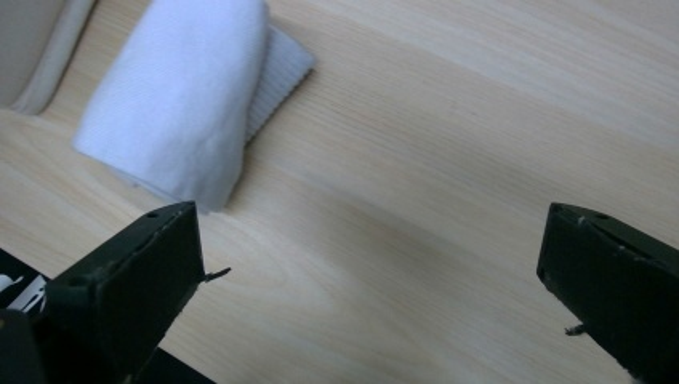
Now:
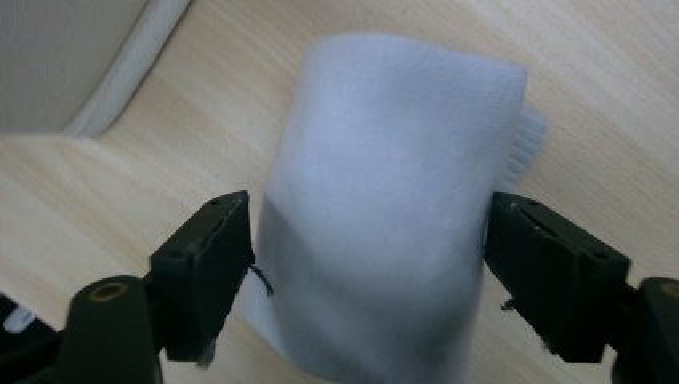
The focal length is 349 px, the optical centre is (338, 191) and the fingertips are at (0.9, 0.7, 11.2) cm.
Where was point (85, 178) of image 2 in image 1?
[34, 143]
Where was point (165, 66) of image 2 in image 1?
[79, 61]
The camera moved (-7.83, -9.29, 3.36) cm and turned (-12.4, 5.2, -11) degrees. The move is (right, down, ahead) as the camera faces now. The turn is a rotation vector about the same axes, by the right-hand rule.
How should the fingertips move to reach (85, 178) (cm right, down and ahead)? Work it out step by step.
Match in image 1: (34, 143)
Lens distortion: small
Corrected for the turn = (34, 143) rotated by (12.4, -5.2, 11) degrees = (-29, -19)
Parallax in y = -19 − 178 = -197 px
Pixels from centre = -19 − 191 = -210 px
Depth = (focal length × move down − pixels from centre × move ahead) ÷ parallax = (349 × (-9.29) − (-210) × 3.36) ÷ (-197) = (-3242.21 − (-705.6)) ÷ (-197) = -2536.61 ÷ (-197) = 12.9 cm
Right of the camera = (x − centre x) × depth ÷ focal length = (85 − 338) × 12.9 ÷ 349 = -9.4 cm
Down from the camera = (y − centre y) × depth ÷ focal length = (178 − 191) × 12.9 ÷ 349 = -0.5 cm
Offset = (right, down, depth) − fingertips = (-9.4, -0.5, 12.9) − (0.9, 0.7, 11.2) = (-10.3, -1.2, 1.7) cm
If I closed now, would that point be between the fingertips? no
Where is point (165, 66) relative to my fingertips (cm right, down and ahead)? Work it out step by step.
Match in image 1: (79, 61)
Lens distortion: small
Corrected for the turn = (79, 61) rotated by (12.4, -5.2, 11) degrees = (30, -114)
Parallax in y = -114 − 66 = -180 px
Pixels from centre = -114 − 191 = -305 px
Depth = (focal length × move down − pixels from centre × move ahead) ÷ parallax = (349 × (-9.29) − (-305) × 3.36) ÷ (-180) = (-3242.21 − (-1024.8)) ÷ (-180) = -2217.41 ÷ (-180) = 12.3 cm
Right of the camera = (x − centre x) × depth ÷ focal length = (165 − 338) × 12.3 ÷ 349 = -6.1 cm
Down from the camera = (y − centre y) × depth ÷ focal length = (66 − 191) × 12.3 ÷ 349 = -4.4 cm
Offset = (right, down, depth) − fingertips = (-6.1, -4.4, 12.3) − (0.9, 0.7, 11.2) = (-7.0, -5.1, 1.1) cm
If I closed now, would that point be between the fingertips? no
